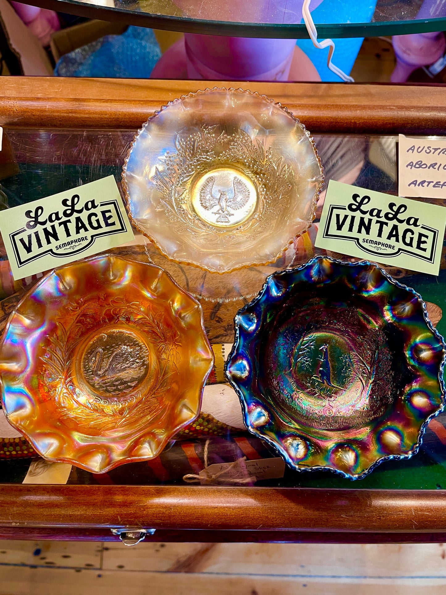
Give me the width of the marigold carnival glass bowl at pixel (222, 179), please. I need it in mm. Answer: 229
